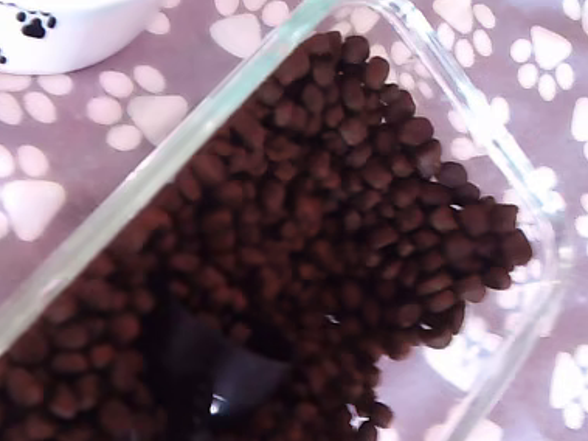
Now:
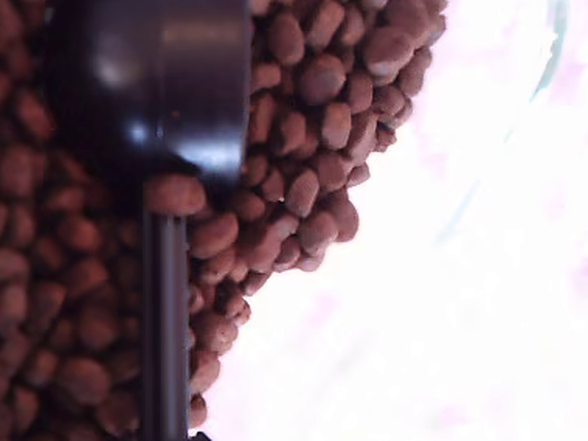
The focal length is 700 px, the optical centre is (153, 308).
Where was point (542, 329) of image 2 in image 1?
out of view
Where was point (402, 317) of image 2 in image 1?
out of view
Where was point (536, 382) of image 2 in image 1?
out of view
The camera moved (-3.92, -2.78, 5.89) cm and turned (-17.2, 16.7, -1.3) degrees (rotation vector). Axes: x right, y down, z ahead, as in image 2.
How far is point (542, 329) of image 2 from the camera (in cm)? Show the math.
Match in image 1: out of view, so can't triangulate
Depth by eye ≈ 31.3 cm
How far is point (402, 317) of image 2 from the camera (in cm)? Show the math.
Match in image 1: out of view, so can't triangulate
Depth by eye ≈ 25.5 cm
